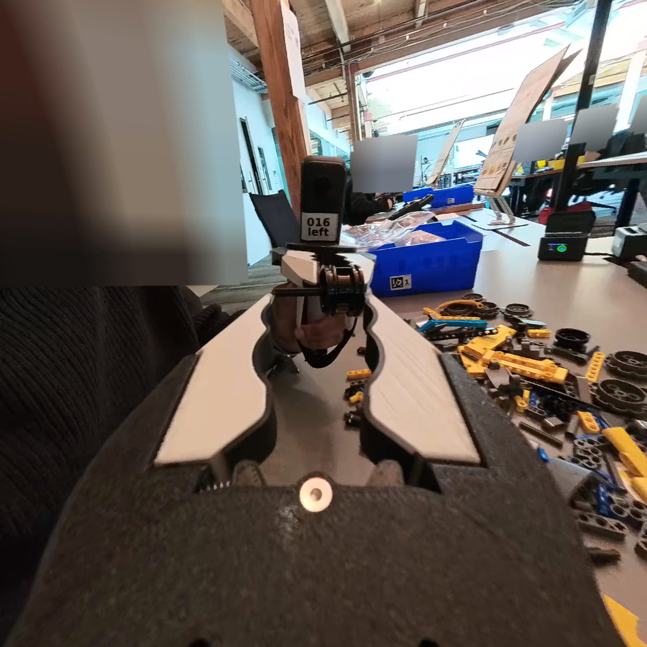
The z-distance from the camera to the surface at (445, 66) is 493 centimetres.
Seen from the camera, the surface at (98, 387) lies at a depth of 23 centimetres.
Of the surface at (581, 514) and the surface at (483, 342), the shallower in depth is the surface at (581, 514).
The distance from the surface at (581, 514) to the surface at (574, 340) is 21 centimetres.
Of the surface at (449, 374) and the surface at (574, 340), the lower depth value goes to the surface at (449, 374).
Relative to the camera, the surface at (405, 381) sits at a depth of 8 centimetres.
